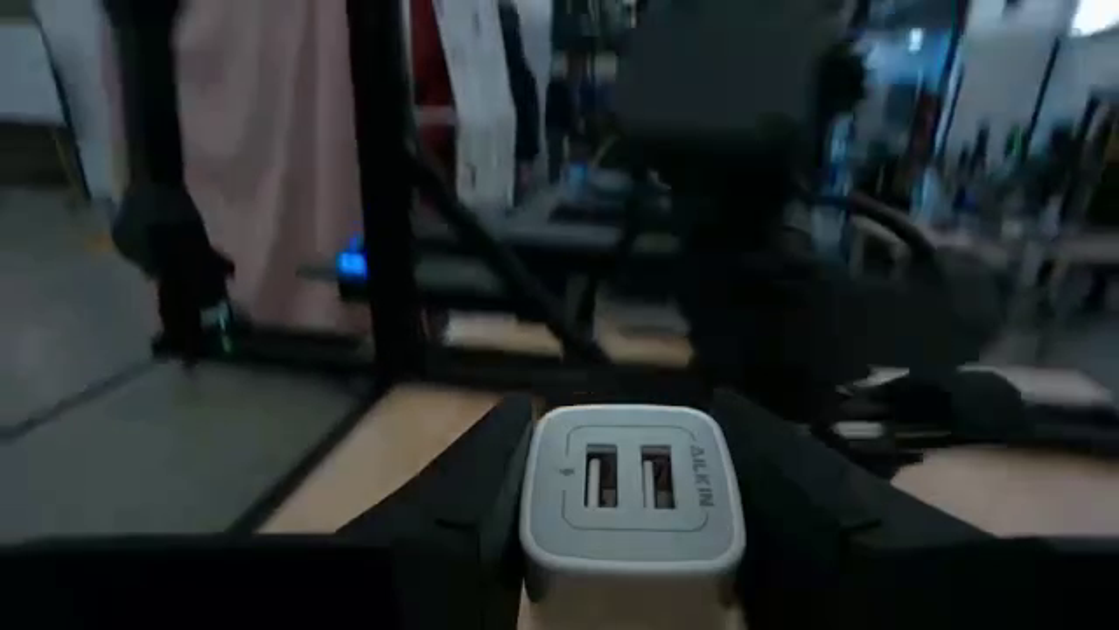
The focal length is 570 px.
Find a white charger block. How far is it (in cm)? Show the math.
Location: (632, 504)
Opposite edges: (522, 510), (741, 502)
Span in pixels = √((741 − 522)² + (510 − 502)²) = 219 px
True span ≈ 2.9 cm
Distance = focal length × true span / span in pixels = 570 × 2.9 / 219 = 7.5 cm
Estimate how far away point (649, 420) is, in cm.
8.5
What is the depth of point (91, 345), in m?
2.313
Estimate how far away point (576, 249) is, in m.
0.770
